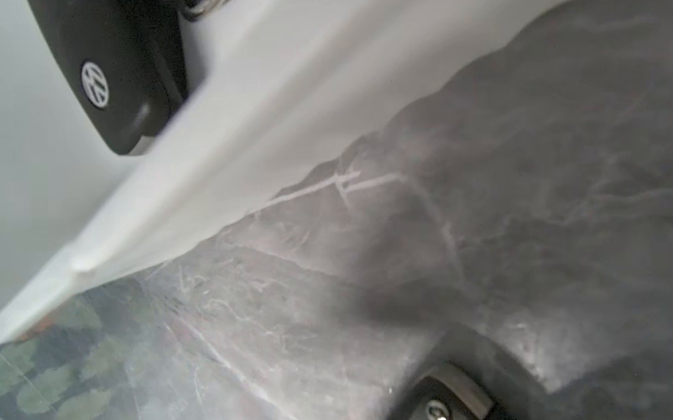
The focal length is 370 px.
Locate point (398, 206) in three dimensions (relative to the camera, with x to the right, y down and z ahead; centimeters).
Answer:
(1.8, -0.1, 10.2)

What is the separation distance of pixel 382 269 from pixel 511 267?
0.121 ft

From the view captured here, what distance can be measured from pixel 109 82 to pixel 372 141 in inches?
3.27

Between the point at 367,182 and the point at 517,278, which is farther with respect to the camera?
the point at 367,182

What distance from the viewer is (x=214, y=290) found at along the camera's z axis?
0.527ft

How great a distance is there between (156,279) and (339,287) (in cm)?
10.9

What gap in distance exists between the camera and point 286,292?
135 millimetres

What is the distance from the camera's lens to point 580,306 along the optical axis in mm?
78

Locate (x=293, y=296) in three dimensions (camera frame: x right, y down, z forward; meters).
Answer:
(-0.014, 0.029, 0.133)

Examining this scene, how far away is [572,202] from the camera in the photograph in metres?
0.076

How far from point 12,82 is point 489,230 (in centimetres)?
18.5

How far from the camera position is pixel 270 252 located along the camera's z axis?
137mm

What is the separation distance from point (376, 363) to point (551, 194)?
0.070 m

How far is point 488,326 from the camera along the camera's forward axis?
91 mm

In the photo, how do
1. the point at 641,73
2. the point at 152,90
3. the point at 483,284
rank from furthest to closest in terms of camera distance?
1. the point at 152,90
2. the point at 483,284
3. the point at 641,73

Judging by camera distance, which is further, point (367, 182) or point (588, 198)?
point (367, 182)

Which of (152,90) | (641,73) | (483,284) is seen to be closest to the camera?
(641,73)

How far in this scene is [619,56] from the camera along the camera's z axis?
6.9 cm

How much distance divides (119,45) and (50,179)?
0.067m

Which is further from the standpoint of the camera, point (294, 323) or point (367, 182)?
point (294, 323)

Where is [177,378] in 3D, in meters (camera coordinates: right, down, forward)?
(-0.078, 0.080, 0.193)

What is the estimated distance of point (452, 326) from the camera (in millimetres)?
97

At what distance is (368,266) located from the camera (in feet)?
0.366
